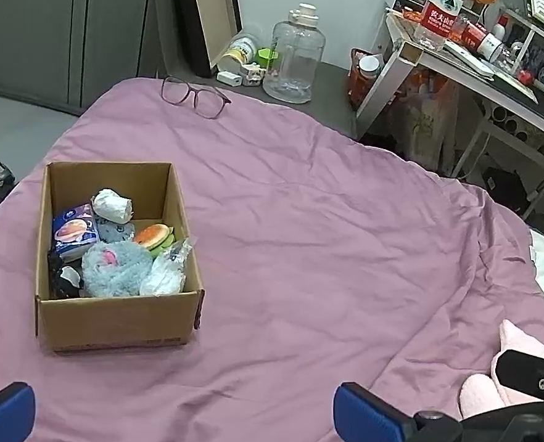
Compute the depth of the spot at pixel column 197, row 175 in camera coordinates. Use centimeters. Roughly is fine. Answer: 69 centimeters from the camera.
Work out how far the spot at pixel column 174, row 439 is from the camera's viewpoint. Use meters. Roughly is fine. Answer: Close to 0.39 meters.
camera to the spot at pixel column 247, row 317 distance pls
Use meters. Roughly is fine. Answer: Close to 0.52 meters.
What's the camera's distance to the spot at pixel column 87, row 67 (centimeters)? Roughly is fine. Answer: It's roughly 145 centimeters from the lens.
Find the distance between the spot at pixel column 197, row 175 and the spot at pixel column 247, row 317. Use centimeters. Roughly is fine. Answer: I'd say 26 centimeters.
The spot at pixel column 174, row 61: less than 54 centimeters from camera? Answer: No
